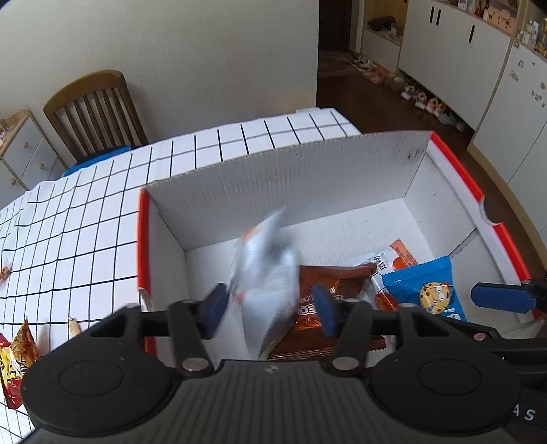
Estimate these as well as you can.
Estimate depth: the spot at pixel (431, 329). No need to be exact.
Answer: Roughly 3 in.
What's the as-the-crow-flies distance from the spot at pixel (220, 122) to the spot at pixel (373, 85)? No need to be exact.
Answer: Roughly 63 in.
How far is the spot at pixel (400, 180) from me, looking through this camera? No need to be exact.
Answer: Roughly 10 in.
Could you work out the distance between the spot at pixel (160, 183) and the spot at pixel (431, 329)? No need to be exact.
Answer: Roughly 8 in.
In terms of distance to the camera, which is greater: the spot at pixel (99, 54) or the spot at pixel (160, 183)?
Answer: The spot at pixel (99, 54).
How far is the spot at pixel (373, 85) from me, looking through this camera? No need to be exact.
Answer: Roughly 74 in.
